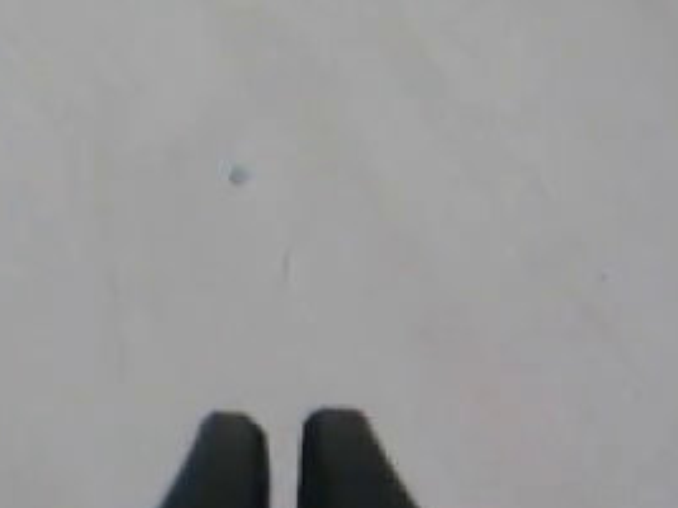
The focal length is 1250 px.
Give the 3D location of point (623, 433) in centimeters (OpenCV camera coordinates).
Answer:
(6.7, 4.2, 30.5)

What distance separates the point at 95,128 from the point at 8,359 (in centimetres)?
5.8

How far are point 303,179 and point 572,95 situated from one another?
0.224 ft

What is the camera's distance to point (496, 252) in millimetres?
302

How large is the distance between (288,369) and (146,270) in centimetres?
4.1

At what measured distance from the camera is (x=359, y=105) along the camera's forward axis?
30.0 centimetres

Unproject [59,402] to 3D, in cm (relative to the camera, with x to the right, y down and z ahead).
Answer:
(-6.6, 3.5, 29.5)

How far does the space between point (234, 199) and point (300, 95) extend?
0.030m

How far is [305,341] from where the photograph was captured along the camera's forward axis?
299mm

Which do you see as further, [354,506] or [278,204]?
[278,204]

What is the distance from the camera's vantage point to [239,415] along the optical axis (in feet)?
0.974

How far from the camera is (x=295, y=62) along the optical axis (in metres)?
0.298

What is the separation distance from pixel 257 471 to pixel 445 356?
7.85 inches

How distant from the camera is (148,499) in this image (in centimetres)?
29.7

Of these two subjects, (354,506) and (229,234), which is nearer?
(354,506)

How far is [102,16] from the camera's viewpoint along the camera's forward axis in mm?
295

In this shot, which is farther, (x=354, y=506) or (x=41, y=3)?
(x=41, y=3)

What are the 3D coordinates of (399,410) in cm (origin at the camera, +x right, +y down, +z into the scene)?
(1.4, 3.7, 30.1)

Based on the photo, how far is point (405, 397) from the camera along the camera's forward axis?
0.988 feet

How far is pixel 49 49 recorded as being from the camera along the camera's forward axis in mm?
294

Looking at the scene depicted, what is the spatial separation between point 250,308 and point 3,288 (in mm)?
58
